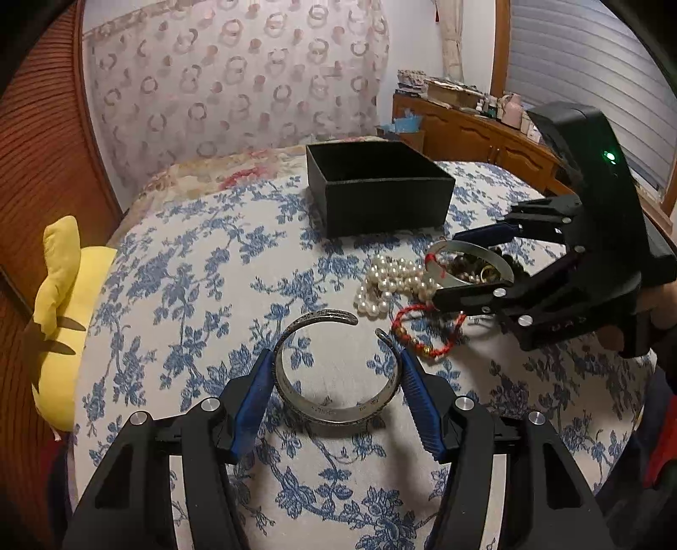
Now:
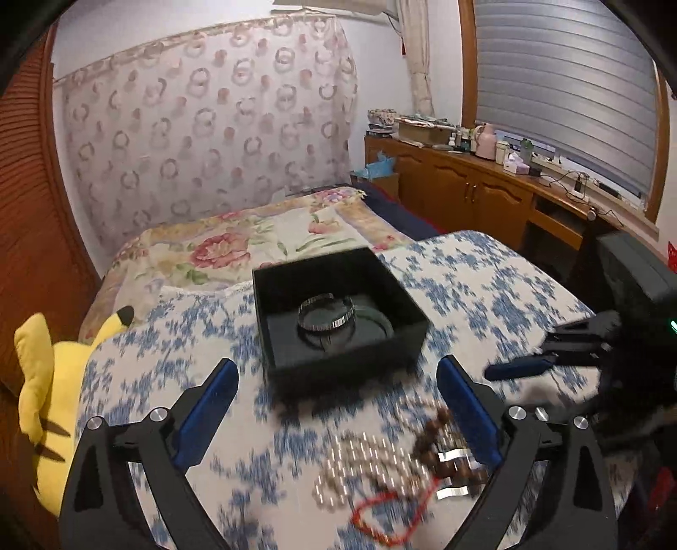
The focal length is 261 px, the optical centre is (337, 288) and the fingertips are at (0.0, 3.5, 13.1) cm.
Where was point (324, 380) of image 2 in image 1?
[366, 215]
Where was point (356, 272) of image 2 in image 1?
[391, 160]
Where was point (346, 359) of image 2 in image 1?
[385, 192]
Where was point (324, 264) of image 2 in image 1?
[366, 148]
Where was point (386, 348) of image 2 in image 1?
[418, 194]
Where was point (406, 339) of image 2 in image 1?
[435, 191]
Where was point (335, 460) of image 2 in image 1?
[378, 270]
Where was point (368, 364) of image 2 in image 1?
[403, 210]
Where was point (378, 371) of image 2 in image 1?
[411, 223]
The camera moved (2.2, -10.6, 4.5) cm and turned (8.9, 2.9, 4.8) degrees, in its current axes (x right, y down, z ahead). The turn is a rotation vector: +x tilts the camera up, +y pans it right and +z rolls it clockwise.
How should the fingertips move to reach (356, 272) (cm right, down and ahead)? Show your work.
Same point in image 1: (391, 160)
Lens distortion: too large to triangulate
Estimated depth ~ 29.5 cm
Right of the camera = (x - centre x) * depth / focal length = (356 - 337) * 29.5 / 261 = 2.1 cm
Down from the camera = (y - centre y) * depth / focal length = (272 - 288) * 29.5 / 261 = -1.8 cm
From the fingertips = (right, down, depth) - fingertips = (2.1, -1.8, 29.5) - (0.0, 3.5, 13.1) = (2.1, -5.3, 16.4) cm
Between the fingers? no
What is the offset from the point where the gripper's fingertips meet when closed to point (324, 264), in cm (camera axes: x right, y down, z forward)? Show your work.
Same point in image 1: (366, 148)
Lens distortion: too large to triangulate
Estimated depth ~ 28.0 cm
Right of the camera = (x - centre x) * depth / focal length = (324 - 337) * 28.0 / 261 = -1.4 cm
Down from the camera = (y - centre y) * depth / focal length = (264 - 288) * 28.0 / 261 = -2.6 cm
From the fingertips = (right, down, depth) - fingertips = (-1.4, -2.6, 28.0) - (0.0, 3.5, 13.1) = (-1.4, -6.1, 14.9) cm
Between the fingers? no
